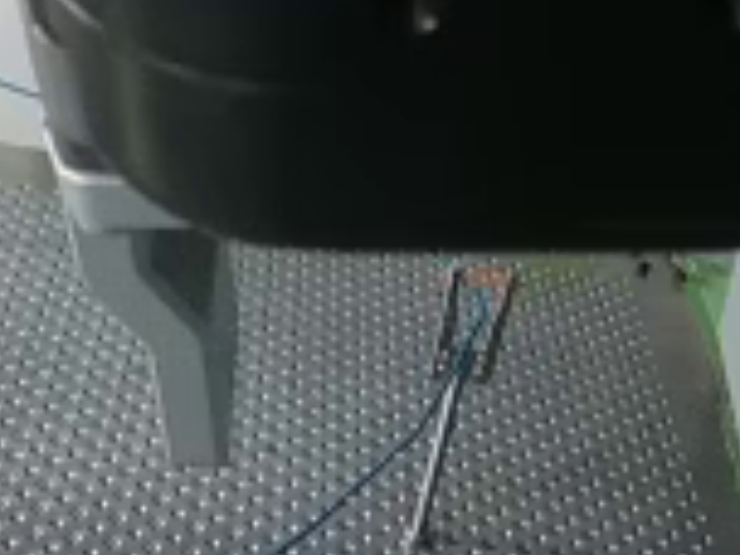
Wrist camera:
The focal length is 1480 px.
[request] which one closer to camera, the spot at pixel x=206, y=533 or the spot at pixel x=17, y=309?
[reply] spot at pixel x=206, y=533
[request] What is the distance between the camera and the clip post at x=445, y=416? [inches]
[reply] 29.6
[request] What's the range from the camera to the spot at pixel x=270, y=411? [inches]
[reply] 34.2
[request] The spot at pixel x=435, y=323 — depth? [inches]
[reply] 39.1
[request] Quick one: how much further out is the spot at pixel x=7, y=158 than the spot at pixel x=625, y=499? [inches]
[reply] 9.2
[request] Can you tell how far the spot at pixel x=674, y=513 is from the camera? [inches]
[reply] 33.5
